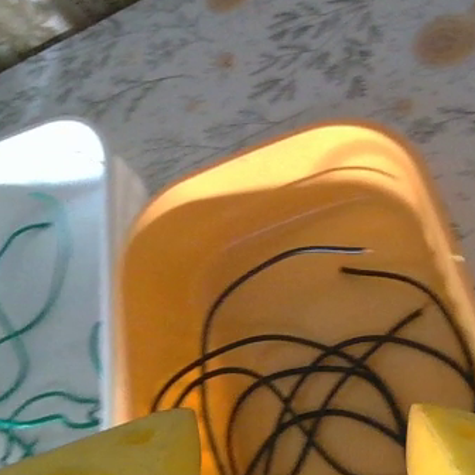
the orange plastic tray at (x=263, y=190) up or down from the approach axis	down
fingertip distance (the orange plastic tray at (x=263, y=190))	22.0 cm
